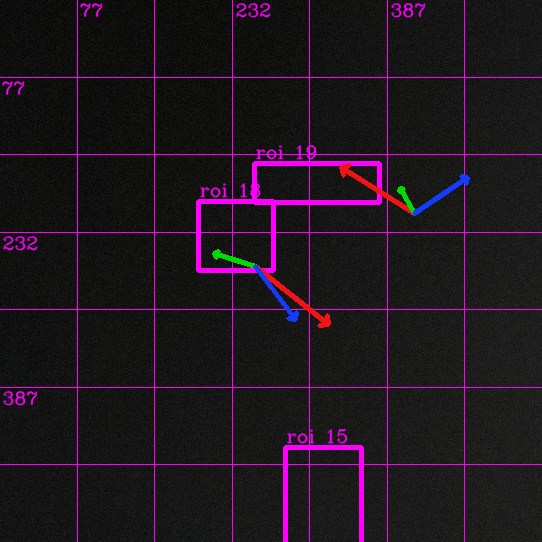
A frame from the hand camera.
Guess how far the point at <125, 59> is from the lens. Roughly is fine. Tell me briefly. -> About 157 mm from the camera.
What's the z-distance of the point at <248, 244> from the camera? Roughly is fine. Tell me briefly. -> I'd say 164 mm.
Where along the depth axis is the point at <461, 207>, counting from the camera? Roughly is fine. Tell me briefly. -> About 165 mm from the camera.
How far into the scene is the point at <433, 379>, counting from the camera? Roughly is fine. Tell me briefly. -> Somewhere near 170 mm.
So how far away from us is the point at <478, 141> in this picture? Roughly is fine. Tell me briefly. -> Around 164 mm.
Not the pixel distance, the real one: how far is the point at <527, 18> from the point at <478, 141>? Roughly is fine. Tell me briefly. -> Straight line: 21 mm.
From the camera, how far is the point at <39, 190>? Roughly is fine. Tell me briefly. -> That's 160 mm.
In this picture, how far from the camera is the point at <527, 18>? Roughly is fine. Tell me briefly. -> About 161 mm.
